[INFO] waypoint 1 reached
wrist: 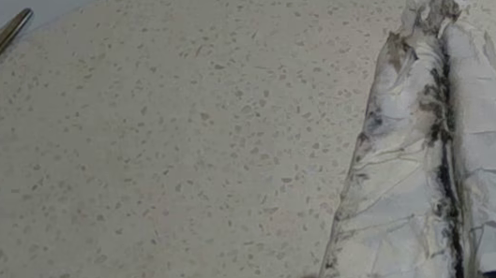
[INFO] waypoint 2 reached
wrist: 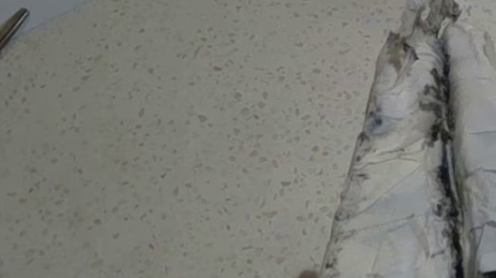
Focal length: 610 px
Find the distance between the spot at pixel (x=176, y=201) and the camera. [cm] 33.0 centimetres
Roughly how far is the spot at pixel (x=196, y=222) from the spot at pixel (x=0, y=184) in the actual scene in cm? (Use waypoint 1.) 11.5 centimetres
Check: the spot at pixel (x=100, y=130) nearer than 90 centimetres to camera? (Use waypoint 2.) Yep
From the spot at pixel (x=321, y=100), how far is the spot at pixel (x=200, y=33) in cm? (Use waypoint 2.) 9.5 centimetres
